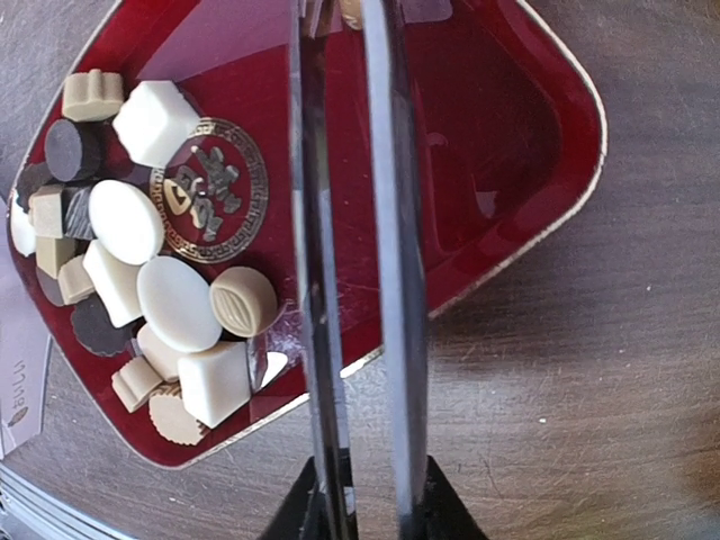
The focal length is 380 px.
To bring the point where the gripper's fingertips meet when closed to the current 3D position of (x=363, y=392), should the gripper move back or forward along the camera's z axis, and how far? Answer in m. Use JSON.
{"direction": "forward", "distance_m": 0.047}

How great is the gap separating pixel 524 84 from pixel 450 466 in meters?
0.144

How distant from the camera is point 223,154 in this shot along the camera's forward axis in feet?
0.417

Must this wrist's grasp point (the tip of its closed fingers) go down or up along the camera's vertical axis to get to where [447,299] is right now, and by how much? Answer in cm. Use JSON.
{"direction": "up", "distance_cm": 4.5}

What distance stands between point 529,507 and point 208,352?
0.499 ft

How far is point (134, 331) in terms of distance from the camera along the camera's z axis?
0.144 meters

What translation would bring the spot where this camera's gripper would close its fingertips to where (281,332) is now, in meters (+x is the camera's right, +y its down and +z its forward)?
(-0.033, -0.030, 0.046)

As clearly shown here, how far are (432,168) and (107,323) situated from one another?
14.3cm

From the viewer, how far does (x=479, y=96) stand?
10.8cm

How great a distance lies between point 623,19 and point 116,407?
0.883 feet

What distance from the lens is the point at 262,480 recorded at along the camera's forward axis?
0.163m

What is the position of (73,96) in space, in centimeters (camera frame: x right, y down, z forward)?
(-11.7, -6.8, 11.1)

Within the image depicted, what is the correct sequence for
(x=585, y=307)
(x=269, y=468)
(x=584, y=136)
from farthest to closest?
(x=269, y=468)
(x=585, y=307)
(x=584, y=136)

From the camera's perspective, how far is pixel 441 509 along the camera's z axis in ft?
0.213

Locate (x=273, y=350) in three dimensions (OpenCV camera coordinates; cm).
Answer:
(-3.5, 3.2, 14.0)

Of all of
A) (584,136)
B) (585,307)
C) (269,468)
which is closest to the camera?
(584,136)

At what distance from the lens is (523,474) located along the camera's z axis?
0.440ft

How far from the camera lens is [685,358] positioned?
110 millimetres

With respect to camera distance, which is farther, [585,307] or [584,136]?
[585,307]

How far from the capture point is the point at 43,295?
0.149 m

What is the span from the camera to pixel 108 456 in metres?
0.193

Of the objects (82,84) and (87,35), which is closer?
(82,84)

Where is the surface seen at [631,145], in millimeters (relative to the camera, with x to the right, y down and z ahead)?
(88, -40, 101)

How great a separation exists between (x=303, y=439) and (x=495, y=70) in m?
0.158

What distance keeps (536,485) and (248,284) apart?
14.3 cm

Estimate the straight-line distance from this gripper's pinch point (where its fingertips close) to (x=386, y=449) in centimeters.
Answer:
5.5
